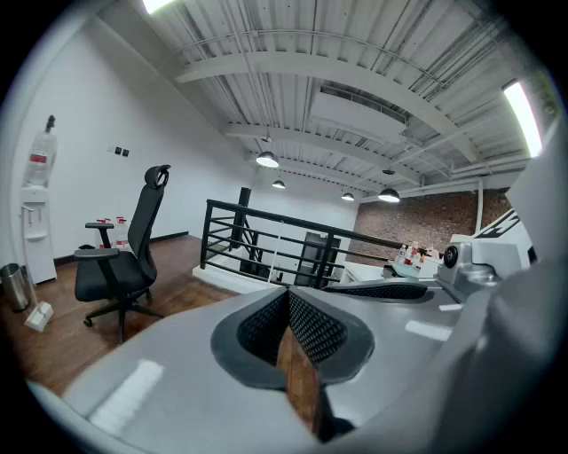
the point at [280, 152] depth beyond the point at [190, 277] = 9.6 feet
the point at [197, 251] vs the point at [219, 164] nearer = the point at [197, 251]
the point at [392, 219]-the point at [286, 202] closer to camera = the point at [392, 219]
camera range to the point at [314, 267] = 22.4 feet
